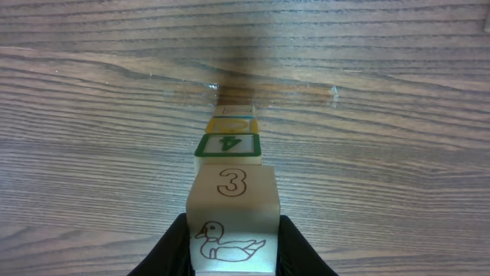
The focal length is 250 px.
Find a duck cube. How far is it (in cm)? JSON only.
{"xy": [232, 211], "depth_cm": 7.5}
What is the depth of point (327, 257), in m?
0.239
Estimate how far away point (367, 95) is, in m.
0.184
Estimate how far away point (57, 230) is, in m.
0.237
